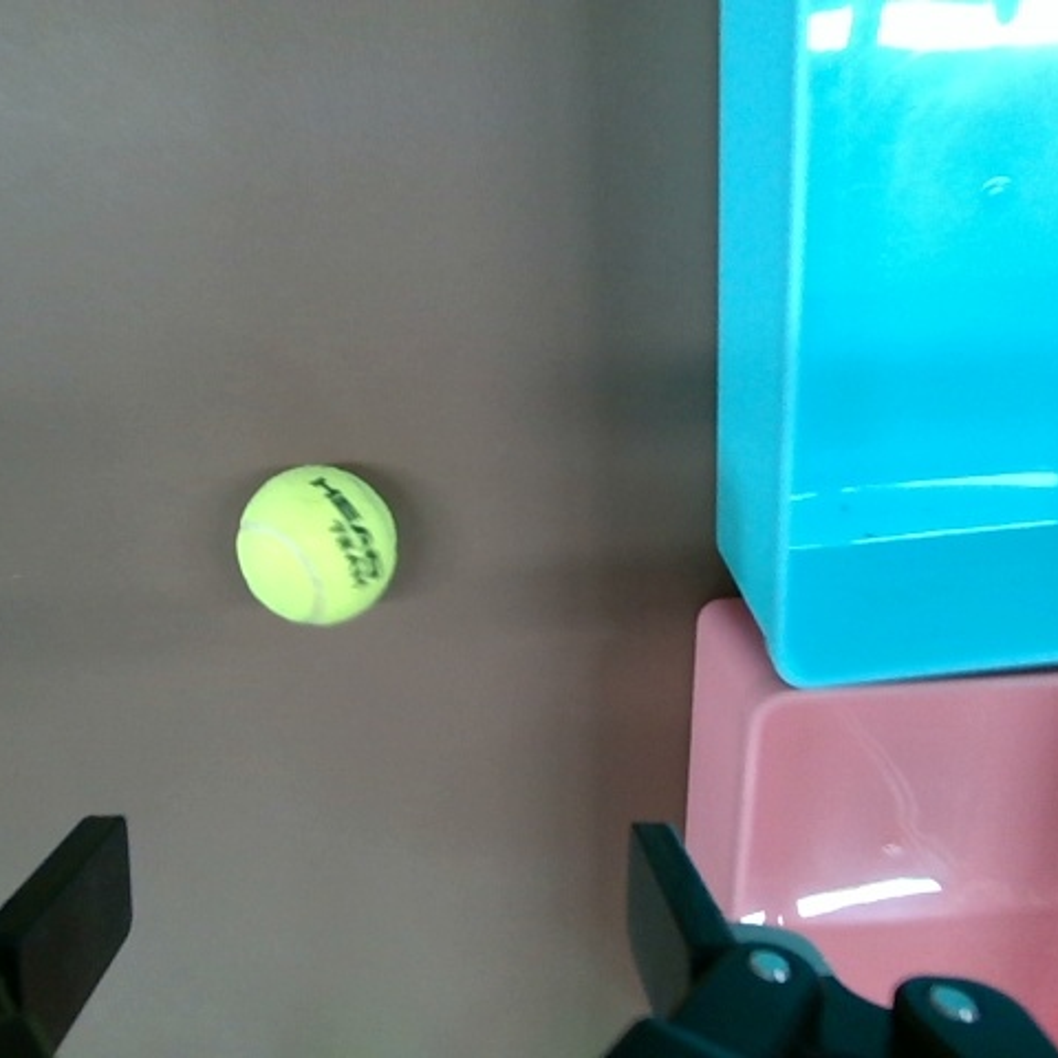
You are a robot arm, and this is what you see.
[request] how far is the ball at (318, 545) from the blue bin at (922, 596) in real life
Answer in inches. Round it. Write numbers in words.
[reply] Ten inches
[request] In this picture, how far from the camera is the ball? Answer in inches. Round it. Write numbers in words.
[reply] Thirteen inches
[request] Estimate the distance between the camera and the blue bin. Answer in inches. Round it. Write numbers in words.
[reply] Fourteen inches
